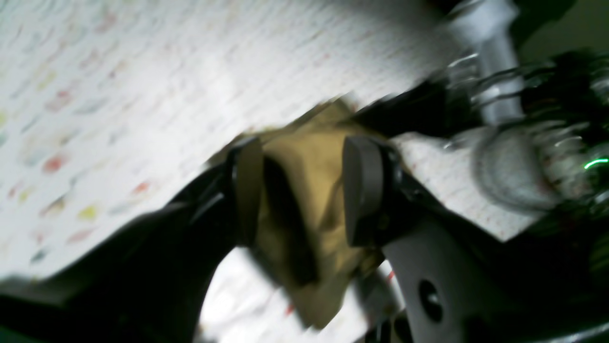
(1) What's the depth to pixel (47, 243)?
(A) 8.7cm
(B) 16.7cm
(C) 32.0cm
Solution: (B)
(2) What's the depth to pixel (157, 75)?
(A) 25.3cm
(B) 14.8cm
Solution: (A)
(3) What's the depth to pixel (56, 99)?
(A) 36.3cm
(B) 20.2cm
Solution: (B)
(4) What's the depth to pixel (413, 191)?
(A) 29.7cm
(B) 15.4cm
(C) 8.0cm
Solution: (C)
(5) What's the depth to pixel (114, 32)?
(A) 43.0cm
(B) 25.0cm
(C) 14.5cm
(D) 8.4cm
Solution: (B)
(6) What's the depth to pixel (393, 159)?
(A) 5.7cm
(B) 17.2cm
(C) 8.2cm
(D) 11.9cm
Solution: (C)
